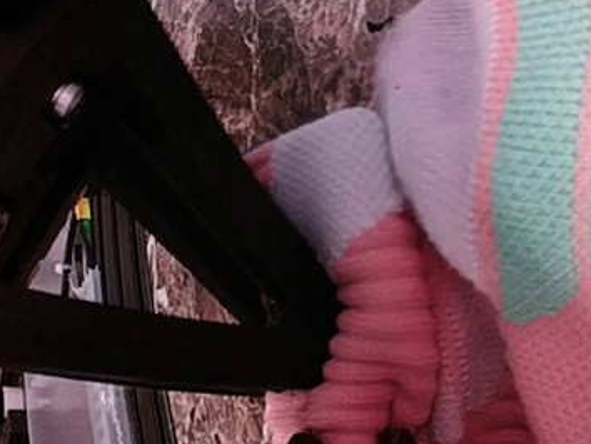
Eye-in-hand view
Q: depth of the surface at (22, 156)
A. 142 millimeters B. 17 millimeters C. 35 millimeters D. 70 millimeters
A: D
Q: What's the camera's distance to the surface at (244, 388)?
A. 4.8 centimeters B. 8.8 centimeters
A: B
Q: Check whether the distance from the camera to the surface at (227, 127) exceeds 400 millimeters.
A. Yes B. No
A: B
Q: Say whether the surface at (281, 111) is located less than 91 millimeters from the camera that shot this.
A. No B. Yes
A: A
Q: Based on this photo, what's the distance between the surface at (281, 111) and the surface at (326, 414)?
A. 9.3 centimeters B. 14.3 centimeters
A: A
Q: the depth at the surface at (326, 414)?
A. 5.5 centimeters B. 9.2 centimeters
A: B
